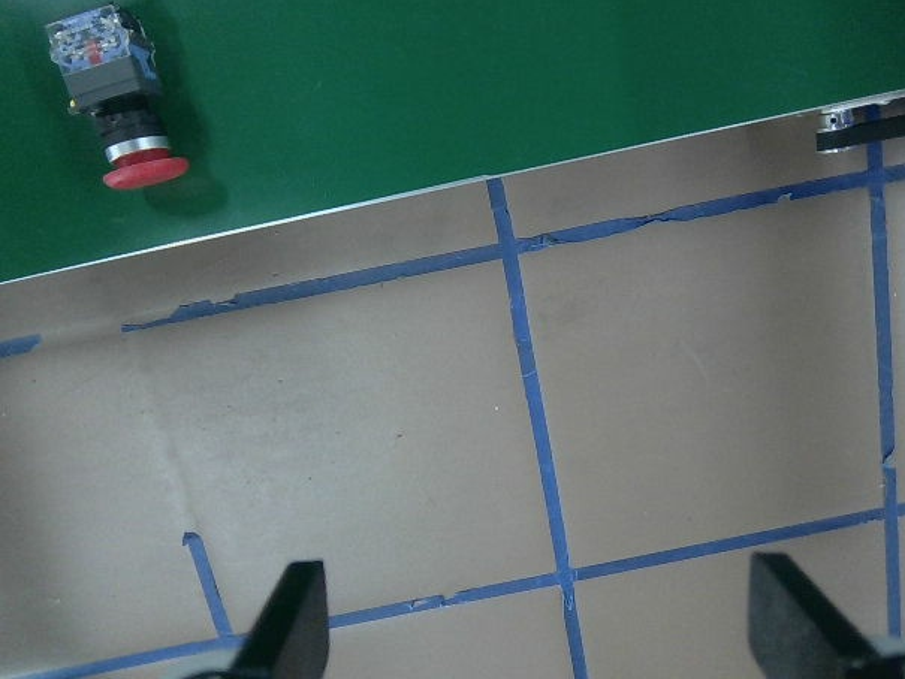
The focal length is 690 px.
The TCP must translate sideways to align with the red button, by 7 inches to the left.
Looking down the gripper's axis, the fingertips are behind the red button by 7 inches.
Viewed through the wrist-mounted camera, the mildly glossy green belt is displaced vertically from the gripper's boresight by 7 inches up.
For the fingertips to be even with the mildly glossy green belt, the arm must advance 8 inches.
